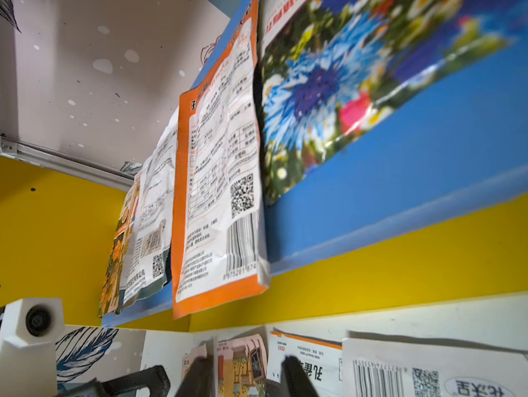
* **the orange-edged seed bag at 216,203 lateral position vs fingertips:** Left by 0.014 meters.
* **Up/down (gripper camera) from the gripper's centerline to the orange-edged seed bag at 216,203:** Up.
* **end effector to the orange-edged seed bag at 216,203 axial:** 0.069 meters.
